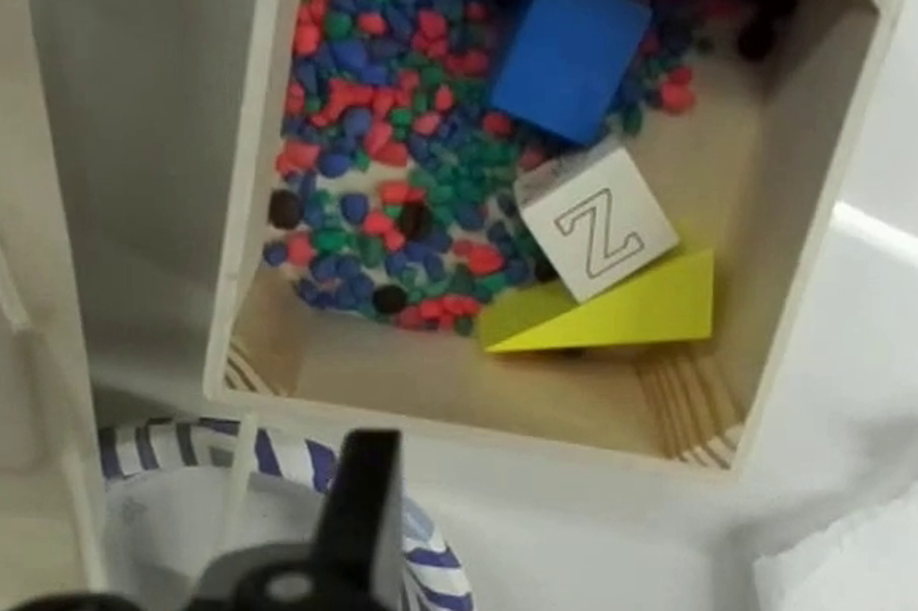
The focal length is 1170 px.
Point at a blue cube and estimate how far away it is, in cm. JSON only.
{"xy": [578, 27], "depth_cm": 27.8}
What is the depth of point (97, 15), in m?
0.29
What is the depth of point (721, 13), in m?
0.30
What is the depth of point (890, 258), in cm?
32.9
